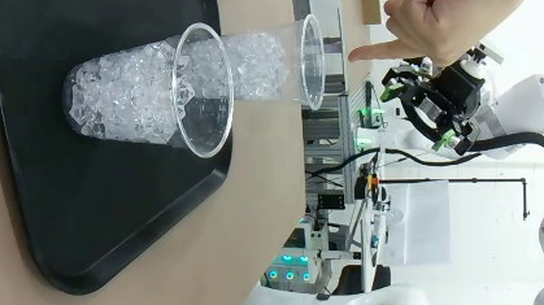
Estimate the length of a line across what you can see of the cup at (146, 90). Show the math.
True size ~ 12.8 cm
Edge pixels: (64, 90), (233, 90)
Apparent size = 233 - 64 = 169 px
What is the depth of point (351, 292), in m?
2.935
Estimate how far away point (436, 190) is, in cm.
244.8
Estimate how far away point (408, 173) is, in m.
3.009
